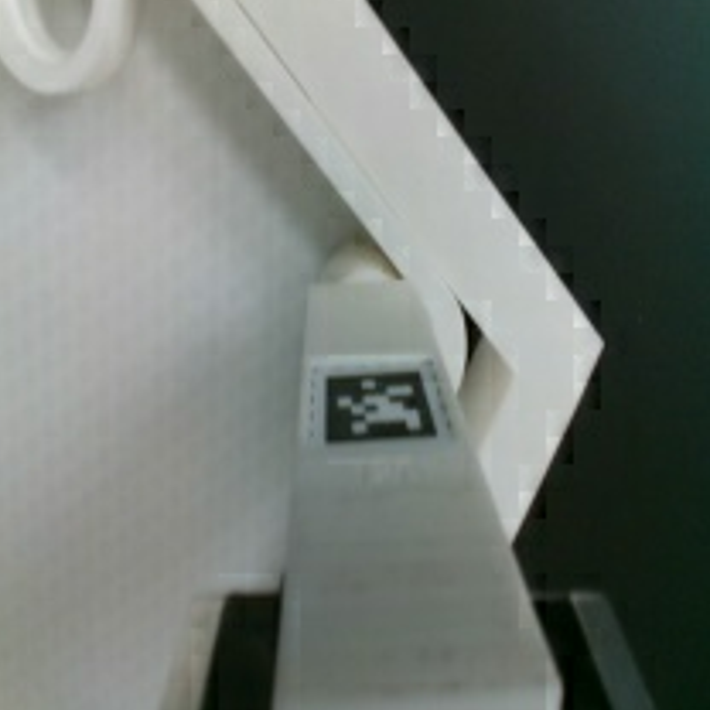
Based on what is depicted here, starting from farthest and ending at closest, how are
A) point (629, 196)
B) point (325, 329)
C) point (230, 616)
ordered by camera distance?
point (629, 196), point (325, 329), point (230, 616)

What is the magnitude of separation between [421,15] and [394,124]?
1.40 inches

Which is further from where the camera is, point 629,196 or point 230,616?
point 629,196

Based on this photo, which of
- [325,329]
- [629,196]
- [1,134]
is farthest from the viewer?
[629,196]

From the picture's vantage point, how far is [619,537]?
8.19 inches

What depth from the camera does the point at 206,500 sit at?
0.623 ft

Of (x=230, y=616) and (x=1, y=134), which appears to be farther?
(x=1, y=134)

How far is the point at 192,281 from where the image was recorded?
0.580ft

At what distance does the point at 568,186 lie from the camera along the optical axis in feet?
0.604

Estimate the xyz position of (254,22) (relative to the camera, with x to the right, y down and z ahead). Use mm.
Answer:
(-26, -49, 141)

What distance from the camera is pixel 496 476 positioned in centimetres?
16.6

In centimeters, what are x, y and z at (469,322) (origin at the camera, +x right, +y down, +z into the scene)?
(3.9, -0.6, 18.3)

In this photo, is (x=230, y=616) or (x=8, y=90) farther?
(x=8, y=90)

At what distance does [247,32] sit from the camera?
14.0 centimetres

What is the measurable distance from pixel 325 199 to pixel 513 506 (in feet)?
0.266

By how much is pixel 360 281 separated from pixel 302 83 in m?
0.034

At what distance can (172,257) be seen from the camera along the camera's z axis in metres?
0.175

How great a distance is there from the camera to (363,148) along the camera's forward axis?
14.8 cm

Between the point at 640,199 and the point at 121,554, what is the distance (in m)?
0.194

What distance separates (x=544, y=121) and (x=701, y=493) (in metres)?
0.106

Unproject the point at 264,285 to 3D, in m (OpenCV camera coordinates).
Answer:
(-0.030, -0.013, 0.179)

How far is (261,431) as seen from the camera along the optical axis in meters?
0.187

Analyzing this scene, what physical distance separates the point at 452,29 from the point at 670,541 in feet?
0.462
